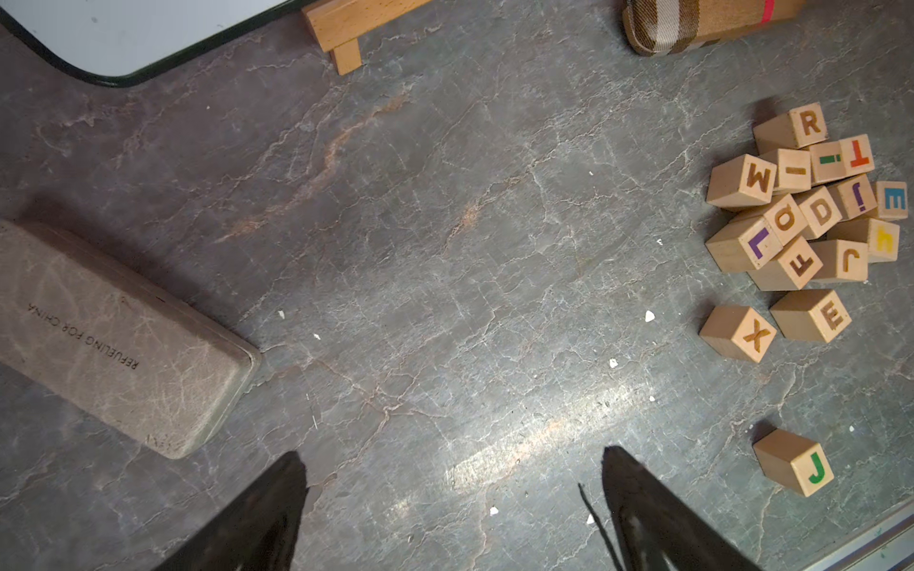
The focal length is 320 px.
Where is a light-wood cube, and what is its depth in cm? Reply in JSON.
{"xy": [791, 457], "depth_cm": 25.3}
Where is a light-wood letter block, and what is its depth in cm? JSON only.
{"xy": [740, 185], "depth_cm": 25.3}
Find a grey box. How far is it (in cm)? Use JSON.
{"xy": [100, 336], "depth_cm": 19.0}
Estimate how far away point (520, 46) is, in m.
0.266
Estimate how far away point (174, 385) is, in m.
0.194
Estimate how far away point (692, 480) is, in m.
0.270
